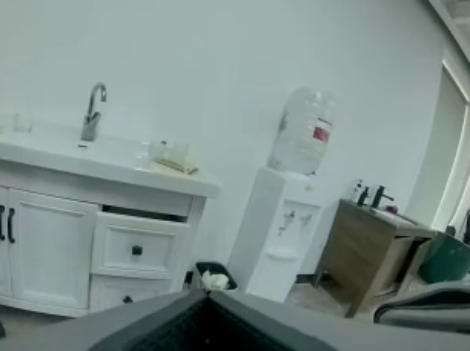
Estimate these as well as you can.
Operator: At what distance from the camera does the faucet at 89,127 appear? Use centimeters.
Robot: About 92.0 cm from the camera.
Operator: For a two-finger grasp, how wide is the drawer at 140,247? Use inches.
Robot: Looks like 10.8 in.
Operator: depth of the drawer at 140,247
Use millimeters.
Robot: I'd estimate 687 mm.
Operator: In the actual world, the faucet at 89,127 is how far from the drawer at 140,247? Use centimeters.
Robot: That's roughly 57.4 cm.
